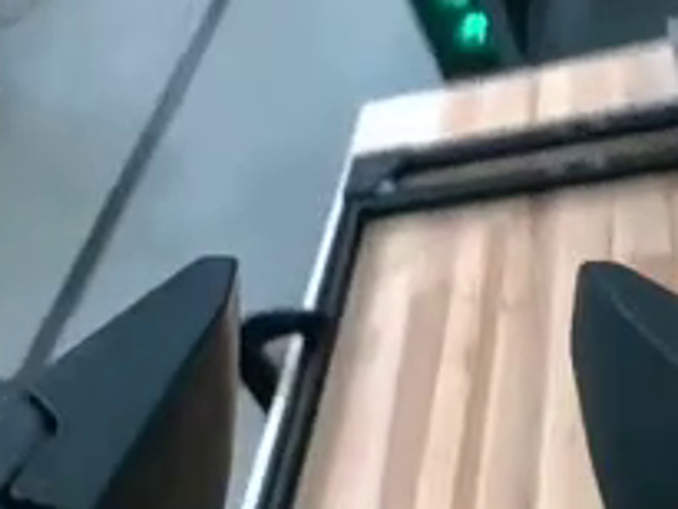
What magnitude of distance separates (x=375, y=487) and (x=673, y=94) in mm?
451

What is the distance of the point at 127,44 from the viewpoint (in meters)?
3.684

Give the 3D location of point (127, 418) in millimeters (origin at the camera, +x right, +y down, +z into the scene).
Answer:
(-14, 11, 72)

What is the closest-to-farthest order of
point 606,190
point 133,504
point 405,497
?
point 133,504 < point 405,497 < point 606,190

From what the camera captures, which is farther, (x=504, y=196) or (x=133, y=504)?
(x=504, y=196)

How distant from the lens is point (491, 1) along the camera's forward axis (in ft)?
7.358

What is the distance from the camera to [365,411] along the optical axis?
2.802 ft

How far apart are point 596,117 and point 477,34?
147.6 centimetres

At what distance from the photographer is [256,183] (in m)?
2.749

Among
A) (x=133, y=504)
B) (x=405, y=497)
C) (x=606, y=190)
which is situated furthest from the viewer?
(x=606, y=190)

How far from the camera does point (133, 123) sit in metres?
3.234

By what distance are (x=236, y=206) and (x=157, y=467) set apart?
265.0cm

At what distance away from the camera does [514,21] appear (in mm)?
2314

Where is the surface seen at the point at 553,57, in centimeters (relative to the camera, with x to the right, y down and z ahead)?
(46.9, -43.0, 231.0)

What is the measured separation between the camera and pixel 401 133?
1.091 m

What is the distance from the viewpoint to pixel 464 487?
768 millimetres

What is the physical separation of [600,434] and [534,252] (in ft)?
2.671

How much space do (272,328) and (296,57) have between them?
7.613 ft

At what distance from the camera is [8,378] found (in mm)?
2569

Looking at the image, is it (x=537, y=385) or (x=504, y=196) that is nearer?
(x=537, y=385)

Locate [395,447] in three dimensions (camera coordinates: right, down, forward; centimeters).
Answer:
(4.2, 14.2, 81.8)
